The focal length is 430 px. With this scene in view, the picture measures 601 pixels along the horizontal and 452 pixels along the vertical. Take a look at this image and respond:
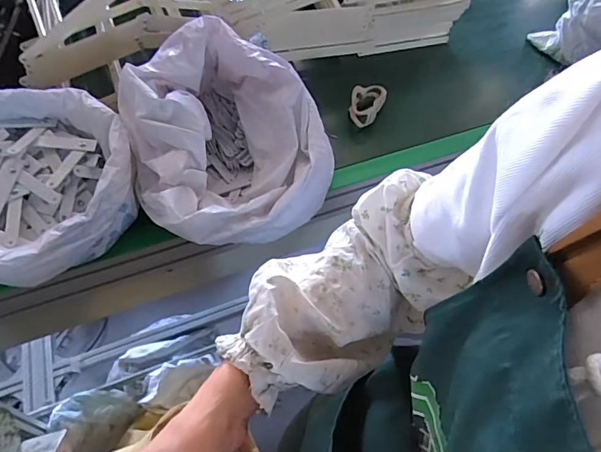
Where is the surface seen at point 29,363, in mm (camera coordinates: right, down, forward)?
(-789, 400, 1263)

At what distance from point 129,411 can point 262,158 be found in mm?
936

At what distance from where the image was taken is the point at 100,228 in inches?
23.70

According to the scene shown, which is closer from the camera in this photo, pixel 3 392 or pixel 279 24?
pixel 279 24

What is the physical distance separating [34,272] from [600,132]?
613 mm

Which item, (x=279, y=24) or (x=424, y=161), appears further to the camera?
(x=279, y=24)

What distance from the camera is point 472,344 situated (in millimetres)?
245

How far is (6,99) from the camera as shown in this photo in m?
0.644

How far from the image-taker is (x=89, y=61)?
859 millimetres

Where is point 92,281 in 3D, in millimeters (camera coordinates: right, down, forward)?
(-340, 91, 710)

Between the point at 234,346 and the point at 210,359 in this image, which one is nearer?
the point at 234,346

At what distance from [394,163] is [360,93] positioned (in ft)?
0.594

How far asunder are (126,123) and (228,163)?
7.16 inches

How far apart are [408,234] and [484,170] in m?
0.106

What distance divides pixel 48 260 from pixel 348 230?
1.360 feet

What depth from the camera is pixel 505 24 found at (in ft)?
3.640

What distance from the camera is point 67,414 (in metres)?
1.147

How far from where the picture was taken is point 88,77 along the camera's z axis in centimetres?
89.2

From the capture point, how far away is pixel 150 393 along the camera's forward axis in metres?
1.195

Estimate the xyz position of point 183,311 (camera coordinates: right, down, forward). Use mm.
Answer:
(-393, 285, 1455)

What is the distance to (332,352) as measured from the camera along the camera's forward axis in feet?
1.233

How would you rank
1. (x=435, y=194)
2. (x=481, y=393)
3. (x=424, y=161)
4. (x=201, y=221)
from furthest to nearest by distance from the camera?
(x=424, y=161), (x=201, y=221), (x=435, y=194), (x=481, y=393)

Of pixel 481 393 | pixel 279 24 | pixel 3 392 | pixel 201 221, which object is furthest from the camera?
pixel 3 392
